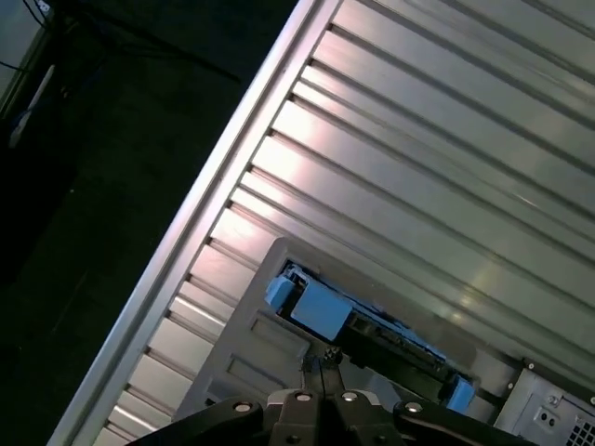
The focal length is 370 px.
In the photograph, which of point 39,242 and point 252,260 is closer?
point 252,260

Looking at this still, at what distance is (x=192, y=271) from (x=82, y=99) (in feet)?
3.586

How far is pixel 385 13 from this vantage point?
1.168ft

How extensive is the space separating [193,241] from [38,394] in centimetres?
116.3

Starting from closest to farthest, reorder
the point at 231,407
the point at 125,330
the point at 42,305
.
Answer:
the point at 231,407, the point at 125,330, the point at 42,305

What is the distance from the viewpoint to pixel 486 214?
0.350 m

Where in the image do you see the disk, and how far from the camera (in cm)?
(321,311), 19.1 cm

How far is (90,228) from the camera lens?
1.138 meters

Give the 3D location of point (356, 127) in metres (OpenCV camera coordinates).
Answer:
(0.058, -0.096, 0.353)

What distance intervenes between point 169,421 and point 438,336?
0.866 feet

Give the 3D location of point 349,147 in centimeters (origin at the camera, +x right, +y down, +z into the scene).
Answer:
(5.0, -7.7, 35.2)

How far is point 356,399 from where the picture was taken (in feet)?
0.388

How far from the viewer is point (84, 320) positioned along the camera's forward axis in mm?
1131

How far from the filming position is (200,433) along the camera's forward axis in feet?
0.314

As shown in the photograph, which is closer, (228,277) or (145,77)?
(228,277)

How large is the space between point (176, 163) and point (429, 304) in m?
0.981

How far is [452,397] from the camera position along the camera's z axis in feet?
0.613

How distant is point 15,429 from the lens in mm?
1128
